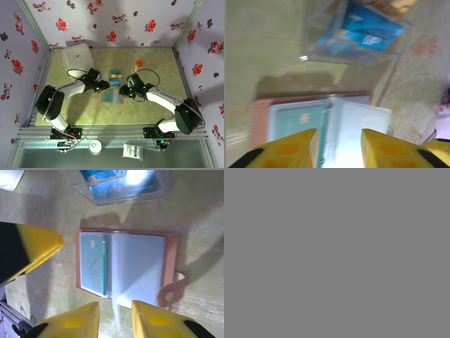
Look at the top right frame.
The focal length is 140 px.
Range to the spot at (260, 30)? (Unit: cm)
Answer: 10.4 centimetres
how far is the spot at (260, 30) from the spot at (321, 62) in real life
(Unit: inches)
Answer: 2.4 inches
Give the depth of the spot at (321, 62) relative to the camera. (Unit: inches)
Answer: 5.7 inches
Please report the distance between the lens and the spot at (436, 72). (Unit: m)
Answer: 0.417 metres
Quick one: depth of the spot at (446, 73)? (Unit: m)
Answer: 0.498 metres
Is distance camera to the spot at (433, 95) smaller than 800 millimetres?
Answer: yep
